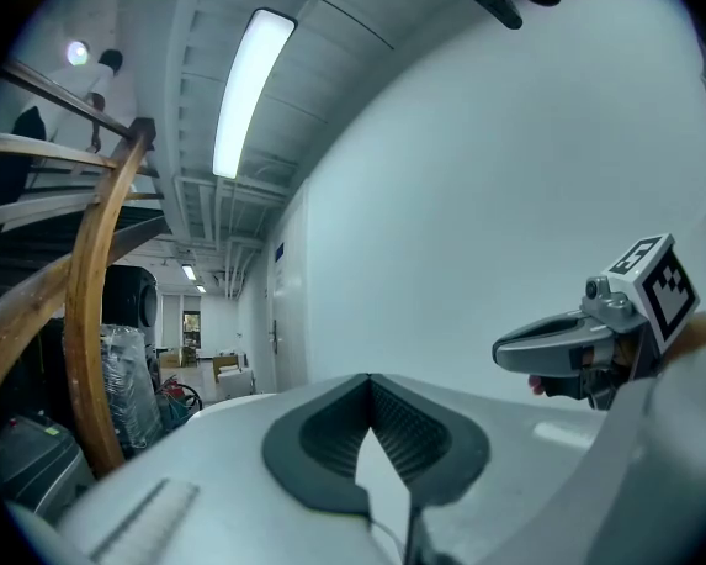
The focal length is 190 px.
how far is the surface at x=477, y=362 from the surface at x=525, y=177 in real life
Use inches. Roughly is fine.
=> About 17 inches
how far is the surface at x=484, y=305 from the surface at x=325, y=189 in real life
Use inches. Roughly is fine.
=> About 39 inches
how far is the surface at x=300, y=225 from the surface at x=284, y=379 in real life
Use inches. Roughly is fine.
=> About 51 inches
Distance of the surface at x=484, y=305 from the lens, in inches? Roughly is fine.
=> About 14 inches
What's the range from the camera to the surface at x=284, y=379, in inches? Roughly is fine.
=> About 59 inches
